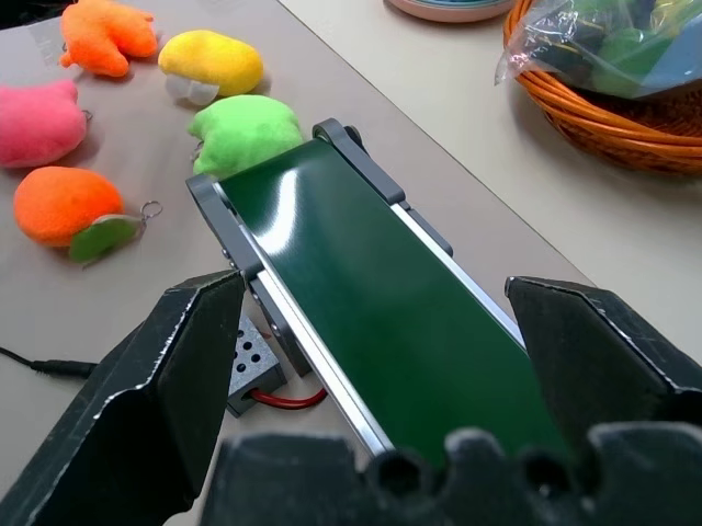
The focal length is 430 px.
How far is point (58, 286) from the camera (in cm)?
31.3
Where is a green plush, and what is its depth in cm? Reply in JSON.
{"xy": [245, 130], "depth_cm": 33.7}
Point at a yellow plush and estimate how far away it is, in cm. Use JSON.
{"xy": [208, 65], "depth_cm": 40.3}
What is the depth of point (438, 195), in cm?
35.4
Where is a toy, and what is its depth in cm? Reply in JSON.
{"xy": [103, 30], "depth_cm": 45.0}
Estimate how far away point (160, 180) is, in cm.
37.1
